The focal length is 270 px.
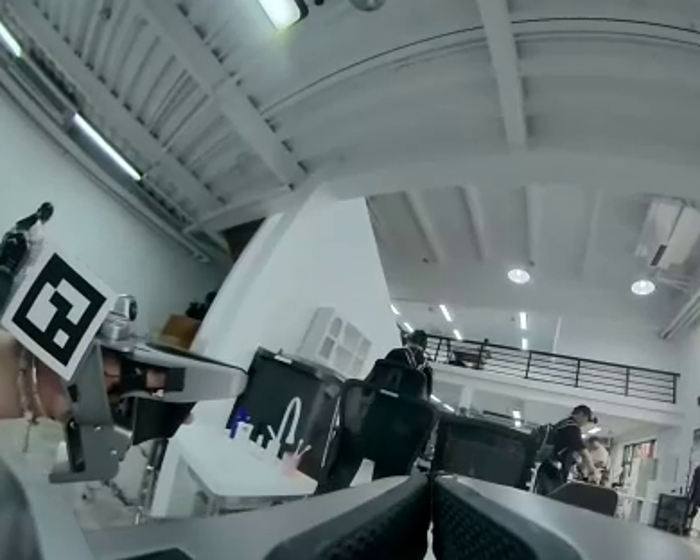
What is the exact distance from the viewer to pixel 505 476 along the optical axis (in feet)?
2.769

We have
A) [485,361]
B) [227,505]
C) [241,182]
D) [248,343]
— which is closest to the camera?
[227,505]

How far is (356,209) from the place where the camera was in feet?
11.813

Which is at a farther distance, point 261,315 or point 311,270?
point 311,270

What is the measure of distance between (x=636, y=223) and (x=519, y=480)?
594.8cm

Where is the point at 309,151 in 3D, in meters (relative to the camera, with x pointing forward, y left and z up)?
(2.340, 0.373, 1.086)

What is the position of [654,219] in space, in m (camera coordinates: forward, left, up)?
(2.850, -5.081, 1.430)

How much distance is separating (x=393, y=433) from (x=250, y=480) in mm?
691

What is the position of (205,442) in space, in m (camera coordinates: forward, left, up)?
(1.114, 0.719, -0.702)

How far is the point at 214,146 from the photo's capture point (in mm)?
2738

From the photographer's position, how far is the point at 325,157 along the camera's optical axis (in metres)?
2.311

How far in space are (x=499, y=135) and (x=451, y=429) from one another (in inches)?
67.18

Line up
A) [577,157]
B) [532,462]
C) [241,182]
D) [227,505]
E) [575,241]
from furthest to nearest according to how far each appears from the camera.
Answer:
[575,241]
[241,182]
[577,157]
[532,462]
[227,505]

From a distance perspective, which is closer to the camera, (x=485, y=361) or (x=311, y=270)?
(x=311, y=270)

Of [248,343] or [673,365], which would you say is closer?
[248,343]

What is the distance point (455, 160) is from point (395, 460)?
1718 millimetres

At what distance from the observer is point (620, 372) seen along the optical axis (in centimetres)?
386.2

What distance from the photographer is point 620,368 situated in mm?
3979

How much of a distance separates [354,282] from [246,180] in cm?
180.2

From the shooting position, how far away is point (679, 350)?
124.95 inches

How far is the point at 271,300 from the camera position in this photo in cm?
191.7

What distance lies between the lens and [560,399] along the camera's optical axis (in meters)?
4.318

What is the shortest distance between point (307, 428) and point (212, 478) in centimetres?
83.0
